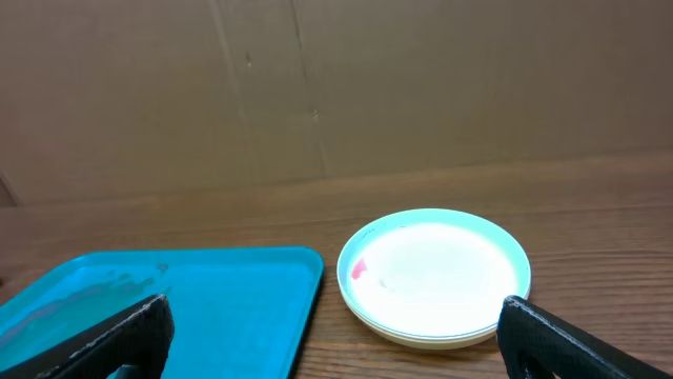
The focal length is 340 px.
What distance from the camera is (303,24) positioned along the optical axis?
545 mm

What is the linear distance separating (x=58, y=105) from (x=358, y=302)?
77.3cm

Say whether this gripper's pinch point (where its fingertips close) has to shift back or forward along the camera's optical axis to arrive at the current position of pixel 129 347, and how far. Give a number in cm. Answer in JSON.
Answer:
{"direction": "back", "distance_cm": 1.8}

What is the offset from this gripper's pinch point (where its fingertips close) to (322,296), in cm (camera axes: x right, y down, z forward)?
(-1.2, 8.1, 27.0)

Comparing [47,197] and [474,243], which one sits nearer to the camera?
[474,243]

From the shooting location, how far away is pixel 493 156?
56.9 cm

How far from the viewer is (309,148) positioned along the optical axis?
635 mm

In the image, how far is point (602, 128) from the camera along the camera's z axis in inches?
20.33

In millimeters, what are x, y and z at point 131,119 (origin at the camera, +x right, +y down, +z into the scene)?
(-411, -140, 692)

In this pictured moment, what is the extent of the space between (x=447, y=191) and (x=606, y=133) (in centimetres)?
26.0

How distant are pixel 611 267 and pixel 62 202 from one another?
1.06m

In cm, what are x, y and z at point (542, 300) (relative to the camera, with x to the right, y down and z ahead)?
(18.9, 10.2, 30.7)

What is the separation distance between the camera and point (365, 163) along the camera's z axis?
62.5cm

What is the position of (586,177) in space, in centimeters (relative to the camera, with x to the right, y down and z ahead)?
(35.7, -1.5, 47.7)

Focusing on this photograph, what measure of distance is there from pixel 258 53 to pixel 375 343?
491mm

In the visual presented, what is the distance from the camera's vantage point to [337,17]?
530 millimetres

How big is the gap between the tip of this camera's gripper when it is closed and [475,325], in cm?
24.3

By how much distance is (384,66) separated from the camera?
0.55 meters

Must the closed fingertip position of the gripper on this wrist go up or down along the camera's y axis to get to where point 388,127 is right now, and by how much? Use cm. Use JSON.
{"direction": "up", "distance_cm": 13.8}

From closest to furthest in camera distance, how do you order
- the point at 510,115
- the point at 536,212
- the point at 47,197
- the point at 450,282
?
the point at 450,282, the point at 536,212, the point at 510,115, the point at 47,197

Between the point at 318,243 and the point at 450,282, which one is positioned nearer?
the point at 450,282

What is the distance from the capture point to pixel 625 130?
1.672ft

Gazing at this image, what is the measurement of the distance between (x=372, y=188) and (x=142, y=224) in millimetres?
419

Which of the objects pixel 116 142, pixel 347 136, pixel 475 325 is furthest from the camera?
pixel 116 142

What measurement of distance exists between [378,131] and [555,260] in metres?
0.34

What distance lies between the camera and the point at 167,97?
2.143ft

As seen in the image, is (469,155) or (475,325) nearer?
(475,325)
